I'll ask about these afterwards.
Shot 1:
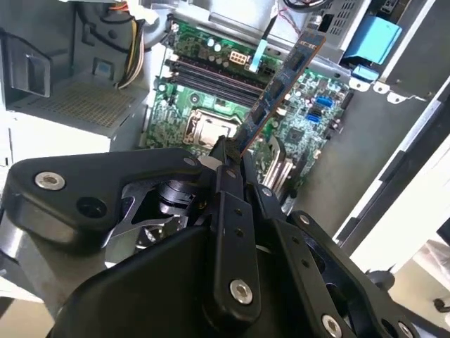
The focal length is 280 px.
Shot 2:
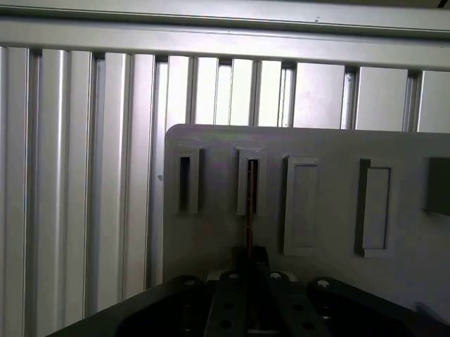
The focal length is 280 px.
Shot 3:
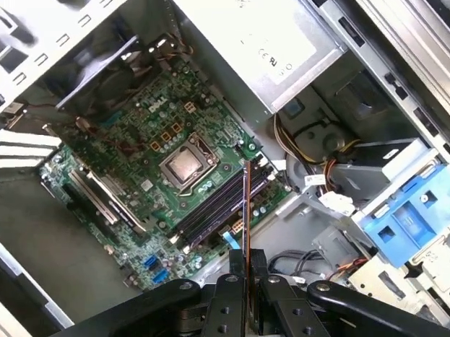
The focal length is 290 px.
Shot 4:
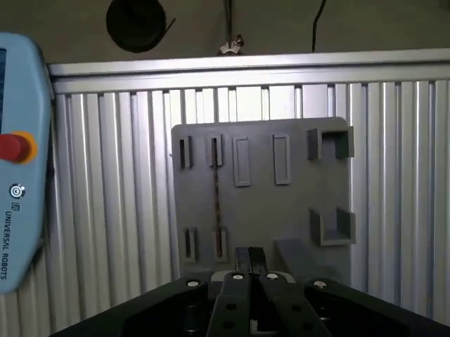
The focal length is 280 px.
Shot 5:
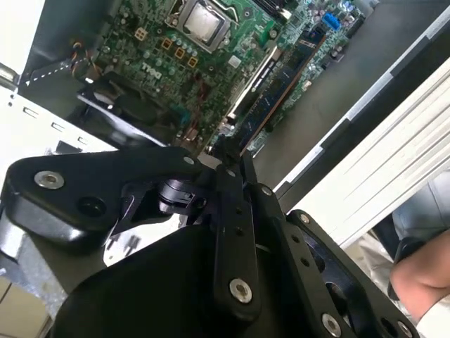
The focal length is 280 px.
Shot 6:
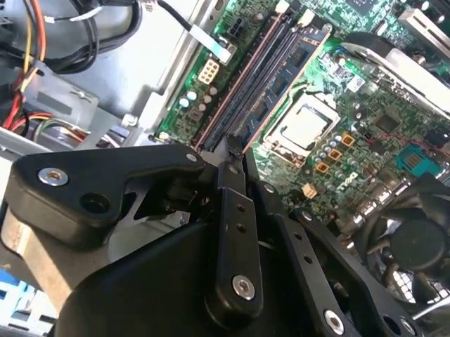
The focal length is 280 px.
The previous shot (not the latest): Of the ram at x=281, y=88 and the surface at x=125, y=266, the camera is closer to the surface at x=125, y=266.
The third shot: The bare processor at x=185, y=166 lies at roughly 371 millimeters from the camera.
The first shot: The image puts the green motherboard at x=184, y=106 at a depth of 369 millimeters.
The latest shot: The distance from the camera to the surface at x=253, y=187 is 133 millimeters.
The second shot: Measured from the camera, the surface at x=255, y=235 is 166 millimeters away.
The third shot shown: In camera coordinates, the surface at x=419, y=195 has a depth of 223 millimeters.
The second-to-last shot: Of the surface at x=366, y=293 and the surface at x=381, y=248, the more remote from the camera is the surface at x=381, y=248.
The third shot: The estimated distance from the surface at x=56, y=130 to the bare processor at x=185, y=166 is 151 millimeters.
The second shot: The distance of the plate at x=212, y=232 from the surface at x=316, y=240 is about 64 millimeters.
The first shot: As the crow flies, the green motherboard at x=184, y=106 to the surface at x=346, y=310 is 322 millimeters.
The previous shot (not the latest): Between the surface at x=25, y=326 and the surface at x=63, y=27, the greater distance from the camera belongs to the surface at x=25, y=326.
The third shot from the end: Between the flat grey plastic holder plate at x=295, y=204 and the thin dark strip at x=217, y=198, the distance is 94 millimeters.
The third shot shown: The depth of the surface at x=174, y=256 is 379 millimeters.
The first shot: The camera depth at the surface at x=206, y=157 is 136 millimeters.
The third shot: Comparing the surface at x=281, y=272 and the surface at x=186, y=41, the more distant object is the surface at x=281, y=272.
